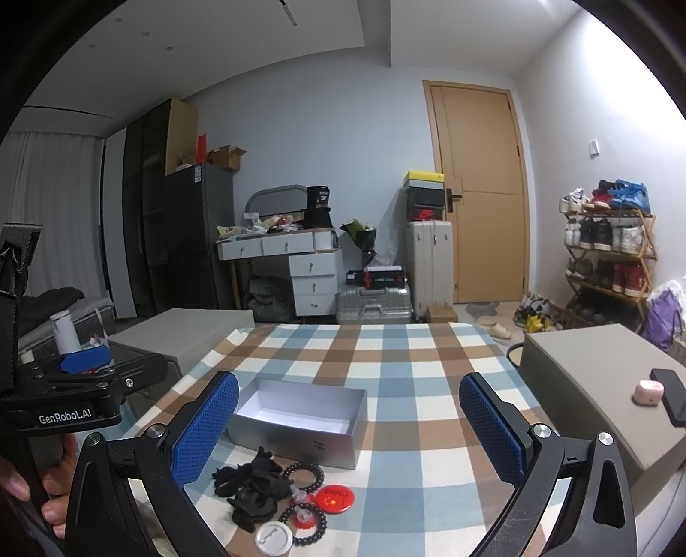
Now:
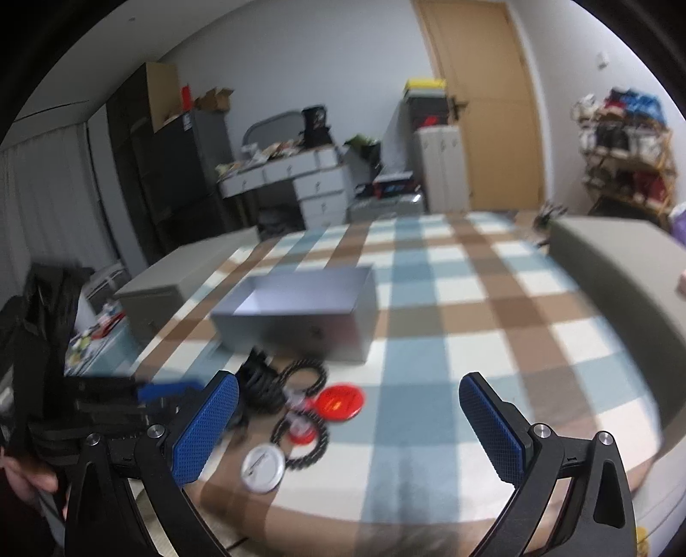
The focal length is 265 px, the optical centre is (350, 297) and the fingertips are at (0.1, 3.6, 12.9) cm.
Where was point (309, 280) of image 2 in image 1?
[309, 394]
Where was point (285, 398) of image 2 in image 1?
[290, 493]
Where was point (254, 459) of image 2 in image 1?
[267, 532]
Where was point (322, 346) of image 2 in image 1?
[320, 453]
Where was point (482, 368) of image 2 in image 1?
[449, 476]
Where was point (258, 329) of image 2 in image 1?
[264, 432]
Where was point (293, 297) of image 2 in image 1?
[295, 407]
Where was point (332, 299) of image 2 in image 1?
[331, 416]
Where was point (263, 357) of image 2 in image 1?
[268, 456]
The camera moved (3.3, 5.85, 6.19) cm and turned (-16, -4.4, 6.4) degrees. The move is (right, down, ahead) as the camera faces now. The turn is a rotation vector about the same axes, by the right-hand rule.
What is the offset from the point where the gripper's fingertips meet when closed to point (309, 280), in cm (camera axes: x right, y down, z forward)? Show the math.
In image 1: (309, 394)
Lens distortion: too large to triangulate
Estimated depth: about 33.8 cm
Right of the camera = (x - centre x) * depth / focal length = (309 - 350) * 33.8 / 265 = -5.2 cm
Down from the camera = (y - centre y) * depth / focal length = (280 - 297) * 33.8 / 265 = -2.2 cm
From the fingertips = (right, down, depth) - fingertips = (-5.2, -2.2, 33.8) - (0.1, 3.6, 12.9) = (-5.3, -5.8, 20.9) cm
Between the fingers? no
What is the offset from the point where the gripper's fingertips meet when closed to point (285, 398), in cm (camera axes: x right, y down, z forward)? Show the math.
In image 1: (290, 493)
Lens distortion: too large to triangulate
Estimated depth: about 22.3 cm
Right of the camera: about -5.9 cm
Down from the camera: about 9.2 cm
From the fingertips = (right, down, depth) - fingertips = (-5.9, 9.2, 22.3) - (0.1, 3.6, 12.9) = (-6.0, 5.6, 9.4) cm
Between the fingers? no
